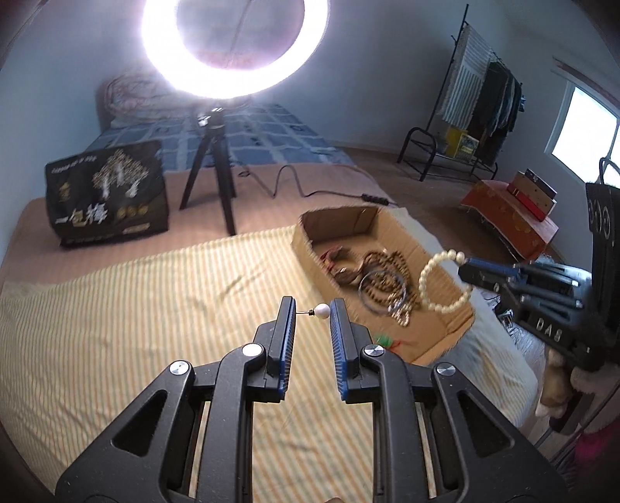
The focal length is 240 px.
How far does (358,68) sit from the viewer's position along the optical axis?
4.668 ft

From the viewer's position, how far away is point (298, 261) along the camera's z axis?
1.183 ft

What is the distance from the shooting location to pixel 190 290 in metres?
0.28

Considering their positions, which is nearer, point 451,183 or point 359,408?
point 359,408

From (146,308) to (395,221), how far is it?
15.84 inches

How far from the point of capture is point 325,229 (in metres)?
0.39

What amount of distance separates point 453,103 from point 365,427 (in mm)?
2164

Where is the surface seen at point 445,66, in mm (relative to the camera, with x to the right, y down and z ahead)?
(1287, -1706, 1530)

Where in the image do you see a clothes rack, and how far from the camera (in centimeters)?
(477,116), 159.8 centimeters

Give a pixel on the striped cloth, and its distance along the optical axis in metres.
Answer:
(155,310), 0.247 metres

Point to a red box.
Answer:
(533, 207)

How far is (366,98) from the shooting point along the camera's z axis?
164.2cm

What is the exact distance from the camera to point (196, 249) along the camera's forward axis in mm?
332

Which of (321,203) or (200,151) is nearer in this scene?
(200,151)

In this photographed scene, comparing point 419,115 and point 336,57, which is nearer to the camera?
point 336,57

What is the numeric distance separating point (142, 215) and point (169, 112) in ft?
2.73

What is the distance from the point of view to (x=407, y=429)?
43 mm

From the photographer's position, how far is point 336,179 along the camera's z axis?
610 mm

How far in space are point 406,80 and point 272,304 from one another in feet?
7.11

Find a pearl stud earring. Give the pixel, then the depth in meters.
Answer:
(322, 310), 0.123 meters

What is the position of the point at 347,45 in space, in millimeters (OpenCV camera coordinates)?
(264, -1430, 1263)
